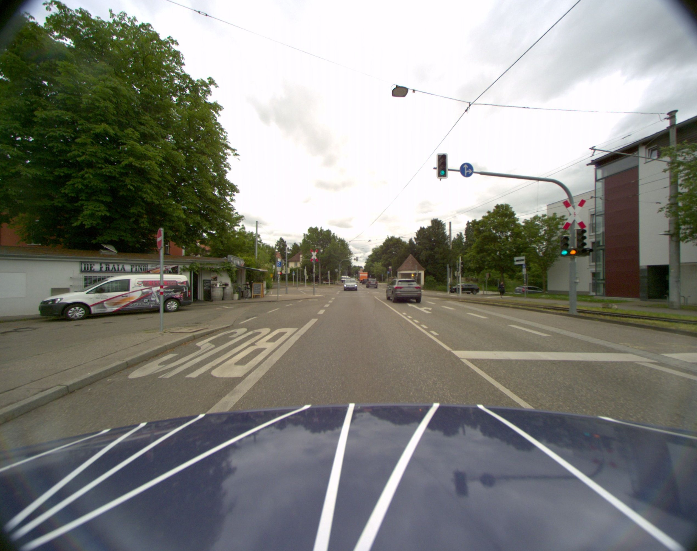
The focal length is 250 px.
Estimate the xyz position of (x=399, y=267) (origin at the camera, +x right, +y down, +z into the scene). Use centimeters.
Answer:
(983, -151, 4788)

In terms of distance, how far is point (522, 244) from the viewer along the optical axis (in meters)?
24.6

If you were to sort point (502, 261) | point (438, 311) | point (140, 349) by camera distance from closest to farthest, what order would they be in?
point (140, 349)
point (438, 311)
point (502, 261)

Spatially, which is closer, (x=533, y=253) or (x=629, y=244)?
(x=629, y=244)

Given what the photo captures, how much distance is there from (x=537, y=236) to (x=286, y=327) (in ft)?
85.8

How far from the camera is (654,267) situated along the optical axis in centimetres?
1651

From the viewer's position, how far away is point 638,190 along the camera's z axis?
55.8 ft

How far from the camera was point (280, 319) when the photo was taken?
10.8 metres

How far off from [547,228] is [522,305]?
1285cm

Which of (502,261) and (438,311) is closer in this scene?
(438,311)

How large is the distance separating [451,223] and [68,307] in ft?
148

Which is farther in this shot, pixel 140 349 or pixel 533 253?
pixel 533 253

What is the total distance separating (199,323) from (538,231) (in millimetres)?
28130

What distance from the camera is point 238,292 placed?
1827 centimetres

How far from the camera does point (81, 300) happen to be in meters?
9.69

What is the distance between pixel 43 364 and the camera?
4.92 m

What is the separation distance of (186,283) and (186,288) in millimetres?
315

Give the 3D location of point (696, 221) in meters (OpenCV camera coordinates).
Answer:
(17.02, -2.64, 11.95)

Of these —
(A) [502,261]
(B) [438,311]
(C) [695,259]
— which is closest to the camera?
(B) [438,311]

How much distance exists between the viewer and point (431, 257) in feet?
145

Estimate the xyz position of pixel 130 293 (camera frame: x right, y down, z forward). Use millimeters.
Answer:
(-9283, 759, 10804)

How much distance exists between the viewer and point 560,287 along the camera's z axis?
83.0 feet

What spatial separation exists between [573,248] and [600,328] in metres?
21.5
